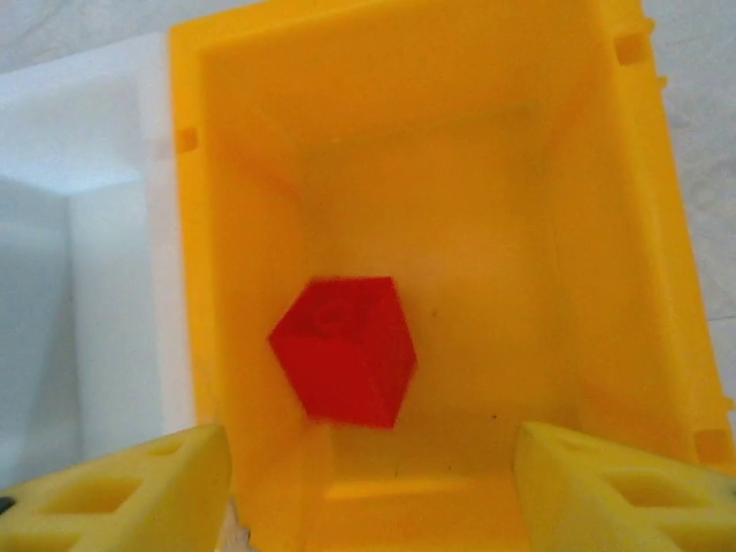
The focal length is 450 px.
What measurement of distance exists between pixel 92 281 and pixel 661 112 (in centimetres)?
23.1

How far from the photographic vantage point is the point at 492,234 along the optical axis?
6.98 inches

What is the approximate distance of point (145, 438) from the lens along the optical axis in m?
0.204

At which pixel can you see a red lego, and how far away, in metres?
(343,349), 0.132 metres

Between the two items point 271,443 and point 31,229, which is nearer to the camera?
point 271,443

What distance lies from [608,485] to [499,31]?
117 mm

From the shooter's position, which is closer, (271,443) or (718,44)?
(271,443)

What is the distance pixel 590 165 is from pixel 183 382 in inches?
4.93

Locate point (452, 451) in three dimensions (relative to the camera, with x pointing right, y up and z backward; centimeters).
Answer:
(3.5, -6.8, -17.5)

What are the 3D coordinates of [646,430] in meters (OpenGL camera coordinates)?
(0.071, -0.038, -0.112)

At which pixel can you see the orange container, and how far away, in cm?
(437, 173), 18.3 cm

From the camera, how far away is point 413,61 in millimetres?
137

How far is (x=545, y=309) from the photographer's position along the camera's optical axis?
0.171 metres

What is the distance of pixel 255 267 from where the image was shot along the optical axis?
5.49 inches

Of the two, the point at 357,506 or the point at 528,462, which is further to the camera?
the point at 357,506

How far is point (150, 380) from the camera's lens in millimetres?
206

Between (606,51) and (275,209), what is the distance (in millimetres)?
109

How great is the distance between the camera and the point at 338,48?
0.128 meters

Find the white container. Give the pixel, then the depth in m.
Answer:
(69, 173), 0.197 m

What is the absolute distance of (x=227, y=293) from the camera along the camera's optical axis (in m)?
0.121
